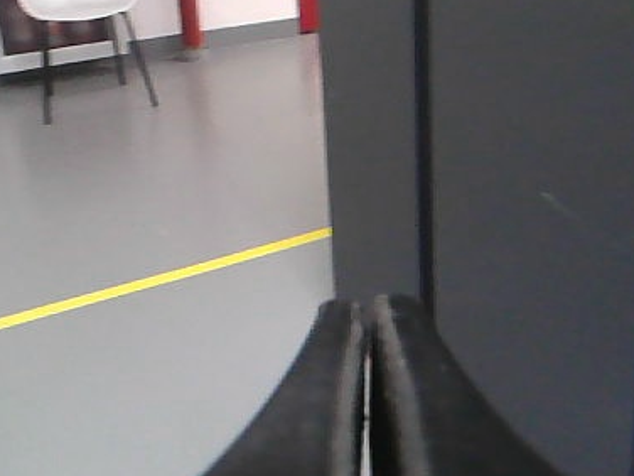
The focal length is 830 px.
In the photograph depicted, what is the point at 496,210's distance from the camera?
1233 mm

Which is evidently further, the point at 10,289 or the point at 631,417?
the point at 10,289

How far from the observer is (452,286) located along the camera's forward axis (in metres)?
1.40

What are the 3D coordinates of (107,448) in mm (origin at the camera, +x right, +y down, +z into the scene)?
(-376, 374, 1574)

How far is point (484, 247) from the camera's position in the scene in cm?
128.4

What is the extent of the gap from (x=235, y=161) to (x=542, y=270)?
1.91 metres

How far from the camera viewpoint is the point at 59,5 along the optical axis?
11.642 ft

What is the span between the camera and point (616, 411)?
1.10 meters

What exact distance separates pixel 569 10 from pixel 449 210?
17.19 inches

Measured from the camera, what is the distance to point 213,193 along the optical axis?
269.0 centimetres

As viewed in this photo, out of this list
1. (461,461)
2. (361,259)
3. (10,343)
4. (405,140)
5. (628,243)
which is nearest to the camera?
(461,461)

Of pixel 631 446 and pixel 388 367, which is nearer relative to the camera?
pixel 388 367

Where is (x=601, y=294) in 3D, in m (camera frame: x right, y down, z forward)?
(0.367, 0.073, 1.071)

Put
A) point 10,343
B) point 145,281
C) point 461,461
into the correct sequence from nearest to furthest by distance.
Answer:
point 461,461
point 10,343
point 145,281

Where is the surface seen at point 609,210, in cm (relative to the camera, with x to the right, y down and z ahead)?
(36.3, -3.4, 101.9)

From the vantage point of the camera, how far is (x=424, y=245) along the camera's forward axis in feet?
4.75

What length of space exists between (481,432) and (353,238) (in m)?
1.62

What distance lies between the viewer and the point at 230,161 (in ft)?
9.68

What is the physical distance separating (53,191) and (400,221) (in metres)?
1.65

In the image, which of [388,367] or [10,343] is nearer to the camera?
[388,367]

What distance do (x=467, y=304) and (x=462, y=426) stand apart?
130.5 centimetres

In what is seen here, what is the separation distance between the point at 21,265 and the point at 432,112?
141.9 cm

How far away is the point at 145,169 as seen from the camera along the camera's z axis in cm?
292.7
